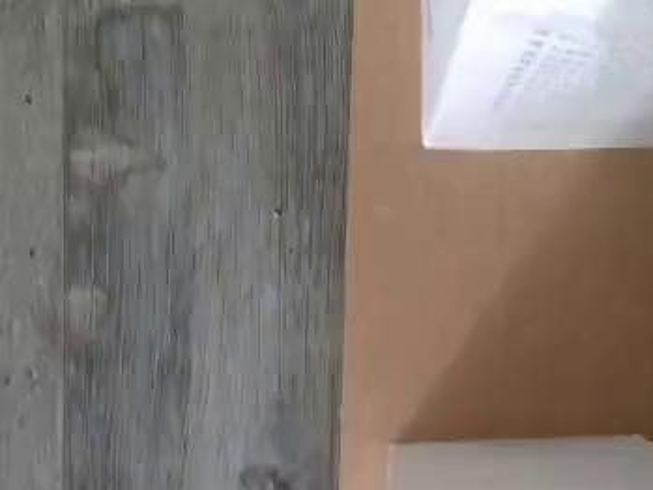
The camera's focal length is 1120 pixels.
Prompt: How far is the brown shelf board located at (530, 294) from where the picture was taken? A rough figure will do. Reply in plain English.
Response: Somewhere near 29 cm.

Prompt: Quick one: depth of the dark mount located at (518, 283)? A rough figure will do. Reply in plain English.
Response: I'd need a view that shows the dark mount, and this one doesn't.

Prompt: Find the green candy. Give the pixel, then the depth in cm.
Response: I can't tell, because I don't see any green candy.

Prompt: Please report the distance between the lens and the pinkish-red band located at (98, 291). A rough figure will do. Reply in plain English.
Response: There isn't a pinkish-red band in this view.

